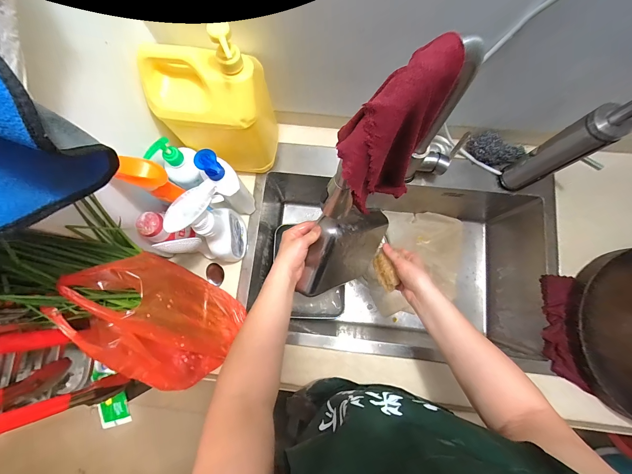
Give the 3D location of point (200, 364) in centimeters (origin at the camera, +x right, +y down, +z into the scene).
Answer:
(-22.2, 24.5, 52.6)

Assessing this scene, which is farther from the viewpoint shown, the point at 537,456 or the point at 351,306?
the point at 351,306

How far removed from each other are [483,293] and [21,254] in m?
0.933

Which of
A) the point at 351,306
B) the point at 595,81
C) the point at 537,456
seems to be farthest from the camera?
the point at 351,306

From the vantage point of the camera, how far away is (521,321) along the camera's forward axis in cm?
64.5

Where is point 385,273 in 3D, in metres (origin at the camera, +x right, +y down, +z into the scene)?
(0.134, 0.070, 0.526)

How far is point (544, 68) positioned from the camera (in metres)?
0.567

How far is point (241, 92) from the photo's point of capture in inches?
15.92

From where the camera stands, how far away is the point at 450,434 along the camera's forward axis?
0.274 metres

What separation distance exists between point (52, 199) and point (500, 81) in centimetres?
87.7

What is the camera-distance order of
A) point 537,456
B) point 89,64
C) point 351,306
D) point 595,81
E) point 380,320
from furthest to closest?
point 351,306 > point 380,320 > point 595,81 > point 89,64 > point 537,456

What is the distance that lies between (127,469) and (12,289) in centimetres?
154.6

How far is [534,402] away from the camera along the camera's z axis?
13.21 inches

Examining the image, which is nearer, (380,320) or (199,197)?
(199,197)

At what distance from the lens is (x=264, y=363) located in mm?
360

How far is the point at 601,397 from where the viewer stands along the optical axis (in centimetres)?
51.5

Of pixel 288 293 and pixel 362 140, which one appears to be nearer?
pixel 362 140

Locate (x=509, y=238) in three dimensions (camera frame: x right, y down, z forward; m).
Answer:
(0.549, 0.003, 0.775)

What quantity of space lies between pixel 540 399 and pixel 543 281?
345mm

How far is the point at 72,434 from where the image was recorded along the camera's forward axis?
1.303 m

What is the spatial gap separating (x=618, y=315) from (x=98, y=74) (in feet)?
3.109

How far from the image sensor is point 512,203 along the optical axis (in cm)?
70.0

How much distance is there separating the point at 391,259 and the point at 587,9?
56.6cm
